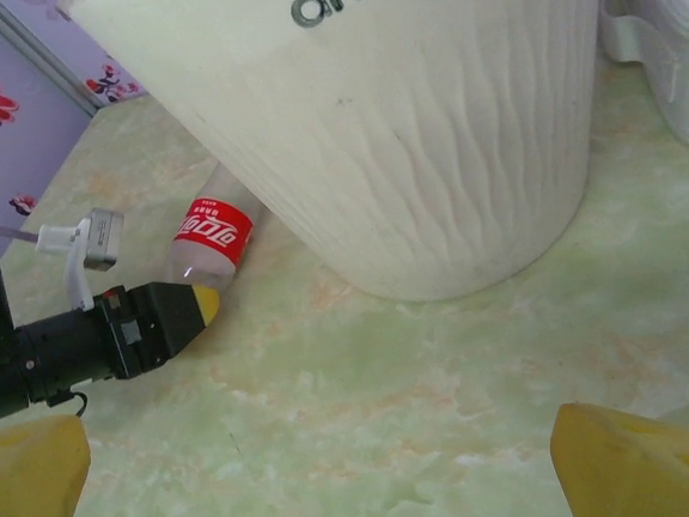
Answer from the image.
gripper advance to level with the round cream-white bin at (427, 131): 13.5 cm.
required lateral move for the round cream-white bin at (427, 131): Right.
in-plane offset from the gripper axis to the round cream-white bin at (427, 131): 4.9 cm to the right, 3.5 cm up.
